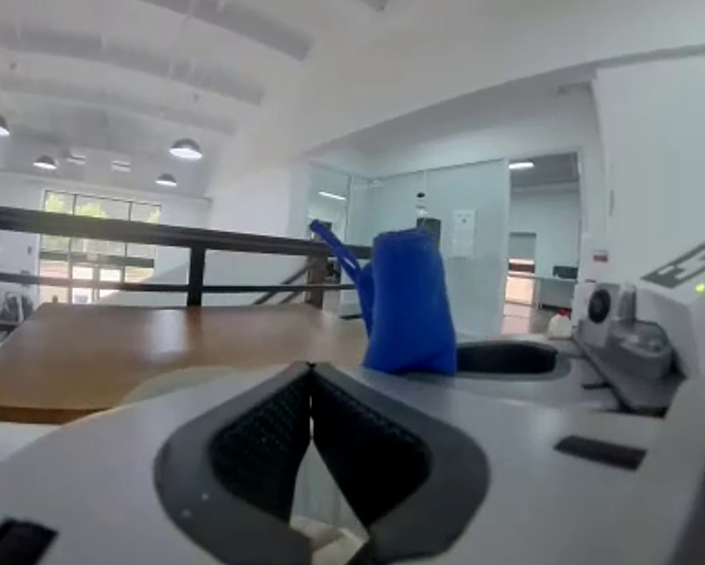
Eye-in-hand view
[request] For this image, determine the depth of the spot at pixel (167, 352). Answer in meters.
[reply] 0.515
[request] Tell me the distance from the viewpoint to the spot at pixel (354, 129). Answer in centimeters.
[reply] 239.7
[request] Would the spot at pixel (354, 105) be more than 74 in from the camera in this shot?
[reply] Yes
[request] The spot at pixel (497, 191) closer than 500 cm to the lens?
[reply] Yes
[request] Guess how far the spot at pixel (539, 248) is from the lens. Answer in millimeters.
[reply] 5791
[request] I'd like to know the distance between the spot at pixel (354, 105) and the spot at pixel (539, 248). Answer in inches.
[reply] 216.7
